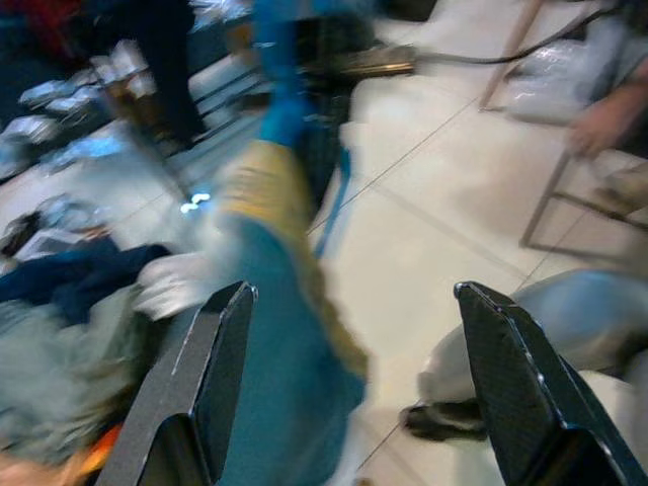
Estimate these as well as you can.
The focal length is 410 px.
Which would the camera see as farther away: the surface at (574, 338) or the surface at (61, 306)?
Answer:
The surface at (61, 306)
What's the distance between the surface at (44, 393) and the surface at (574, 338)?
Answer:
About 48.4 cm
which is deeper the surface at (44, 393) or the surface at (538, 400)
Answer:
The surface at (44, 393)
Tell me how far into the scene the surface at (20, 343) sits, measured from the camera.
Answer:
About 40.8 cm
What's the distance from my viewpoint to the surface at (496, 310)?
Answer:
About 9.2 cm
